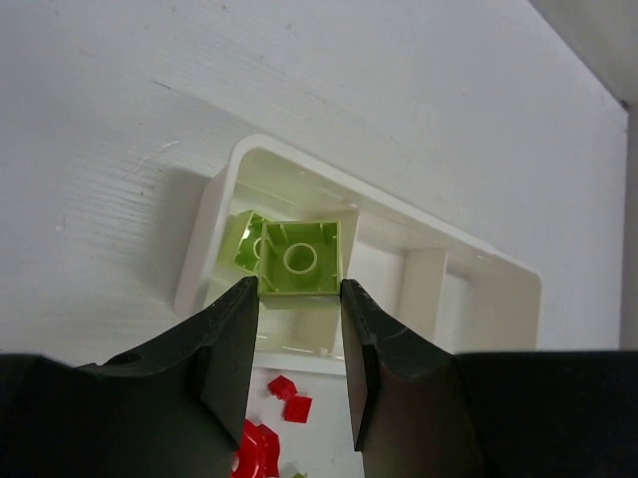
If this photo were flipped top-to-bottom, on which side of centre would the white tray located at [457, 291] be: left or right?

Right.

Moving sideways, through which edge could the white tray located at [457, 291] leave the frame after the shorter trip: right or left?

Right.

